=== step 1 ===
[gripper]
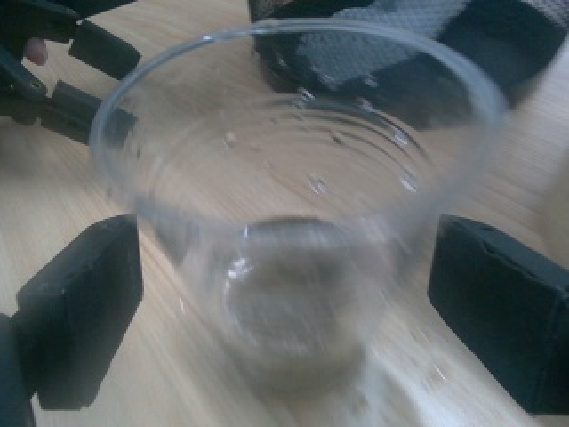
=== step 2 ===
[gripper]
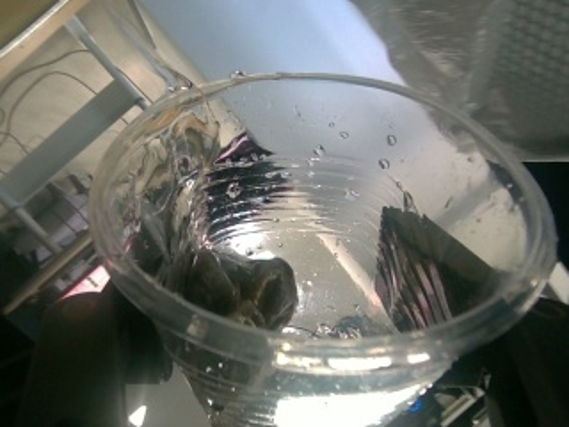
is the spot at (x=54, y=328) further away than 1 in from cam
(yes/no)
yes

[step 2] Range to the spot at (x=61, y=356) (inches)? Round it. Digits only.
2

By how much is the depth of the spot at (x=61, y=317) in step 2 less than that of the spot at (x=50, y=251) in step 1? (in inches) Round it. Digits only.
4

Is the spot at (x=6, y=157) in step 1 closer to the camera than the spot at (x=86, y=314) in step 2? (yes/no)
no

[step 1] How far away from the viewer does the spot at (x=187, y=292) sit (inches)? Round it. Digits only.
6

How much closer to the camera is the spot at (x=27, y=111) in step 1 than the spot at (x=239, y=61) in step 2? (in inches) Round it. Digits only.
60

